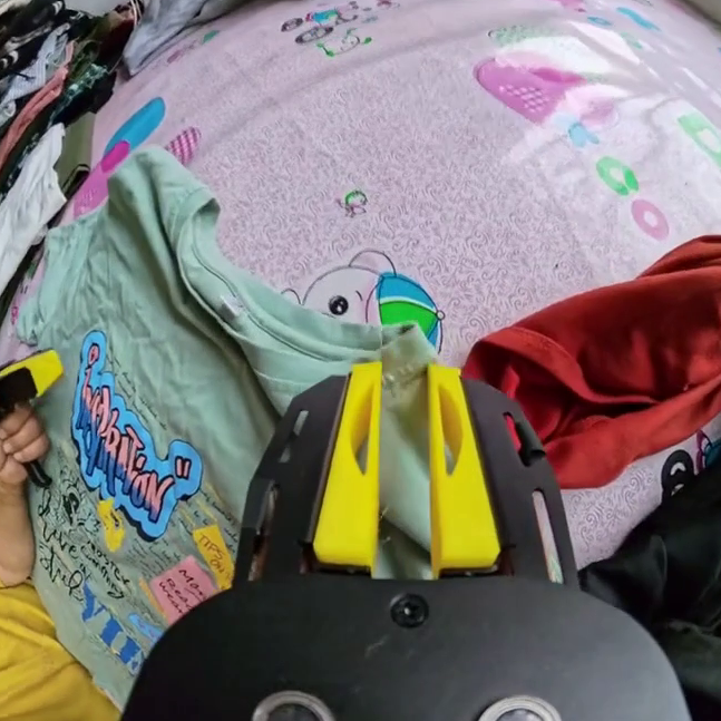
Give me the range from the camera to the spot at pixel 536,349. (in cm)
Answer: The spot at pixel 536,349 sits about 18.5 centimetres away.
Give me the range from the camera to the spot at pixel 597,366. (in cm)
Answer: The spot at pixel 597,366 sits about 17.2 centimetres away.
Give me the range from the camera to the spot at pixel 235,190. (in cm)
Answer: The spot at pixel 235,190 sits about 30.7 centimetres away.
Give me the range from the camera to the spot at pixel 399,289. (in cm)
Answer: The spot at pixel 399,289 sits about 25.0 centimetres away.
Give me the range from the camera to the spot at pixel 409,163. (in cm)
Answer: The spot at pixel 409,163 sits about 26.7 centimetres away.
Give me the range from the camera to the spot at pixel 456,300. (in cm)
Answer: The spot at pixel 456,300 sits about 24.0 centimetres away.
